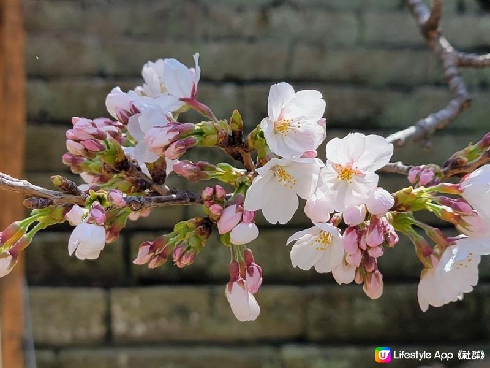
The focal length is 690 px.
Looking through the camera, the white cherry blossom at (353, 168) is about 11.5 inches away.
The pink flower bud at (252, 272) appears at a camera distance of 11.8 inches.
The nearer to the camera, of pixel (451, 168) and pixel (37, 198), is pixel (37, 198).
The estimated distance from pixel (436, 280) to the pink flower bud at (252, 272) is 3.2 inches.
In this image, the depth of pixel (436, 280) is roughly 11.9 inches.
